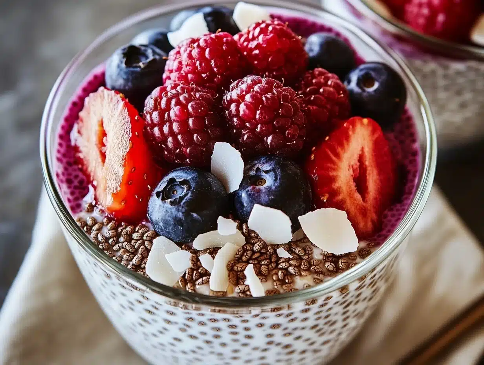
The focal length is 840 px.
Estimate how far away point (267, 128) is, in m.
0.176
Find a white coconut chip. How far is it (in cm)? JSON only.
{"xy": [330, 230], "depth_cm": 17.3}
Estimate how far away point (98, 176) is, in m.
0.188
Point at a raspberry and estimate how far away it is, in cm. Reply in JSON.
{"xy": [206, 62], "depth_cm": 18.6}
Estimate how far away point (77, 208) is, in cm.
18.9
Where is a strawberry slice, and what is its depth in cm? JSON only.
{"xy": [116, 154], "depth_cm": 18.1}
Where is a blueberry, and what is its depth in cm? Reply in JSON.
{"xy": [187, 204], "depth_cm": 17.1}
